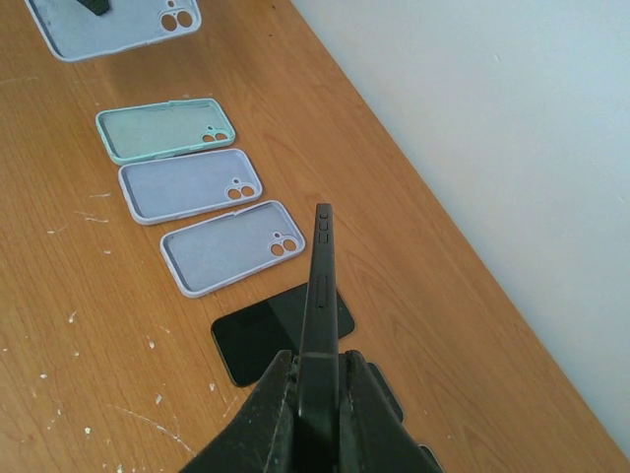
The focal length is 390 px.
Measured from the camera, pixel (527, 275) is 20.8 inches away.
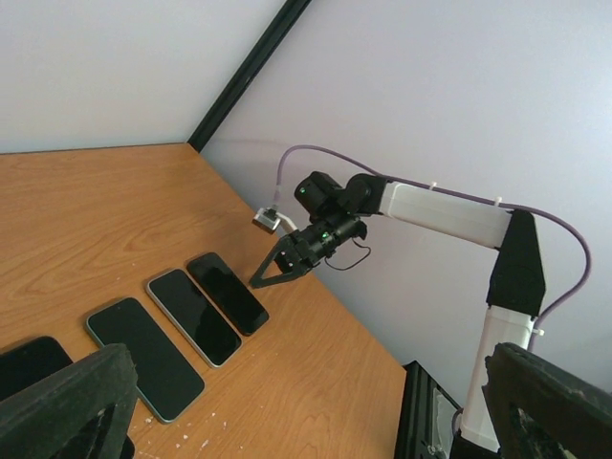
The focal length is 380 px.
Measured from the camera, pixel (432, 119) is 28.4 inches away.
